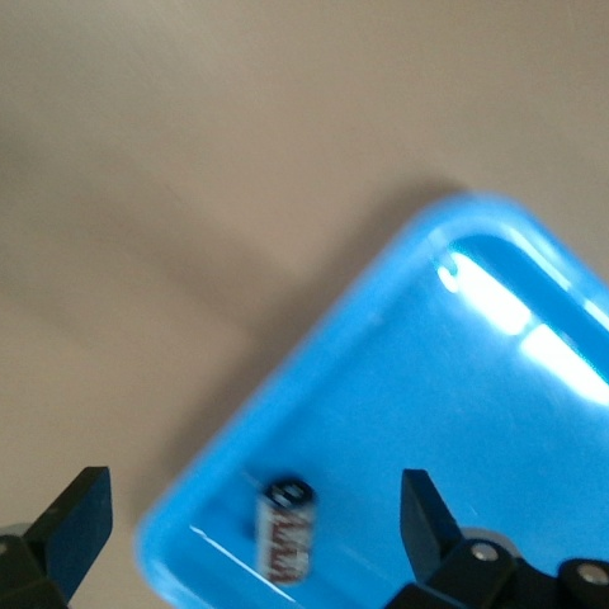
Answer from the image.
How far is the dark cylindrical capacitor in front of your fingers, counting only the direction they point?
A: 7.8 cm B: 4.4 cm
A
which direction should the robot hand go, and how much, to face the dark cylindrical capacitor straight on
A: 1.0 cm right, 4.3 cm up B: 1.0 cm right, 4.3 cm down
B
